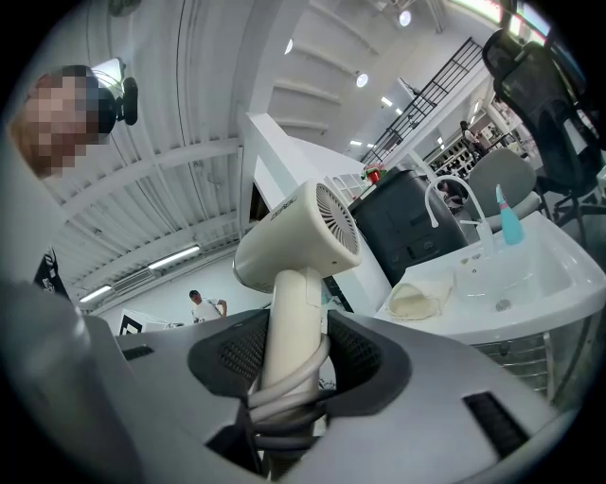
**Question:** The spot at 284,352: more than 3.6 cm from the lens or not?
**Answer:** yes

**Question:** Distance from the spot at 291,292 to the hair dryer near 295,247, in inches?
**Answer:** 1.3 in

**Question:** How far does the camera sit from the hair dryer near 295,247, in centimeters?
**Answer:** 9.8 cm

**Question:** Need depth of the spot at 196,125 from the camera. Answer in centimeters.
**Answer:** 111.7 cm

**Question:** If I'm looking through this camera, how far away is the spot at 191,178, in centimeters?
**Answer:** 170.0 cm

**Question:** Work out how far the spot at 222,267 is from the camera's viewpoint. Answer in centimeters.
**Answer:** 397.8 cm

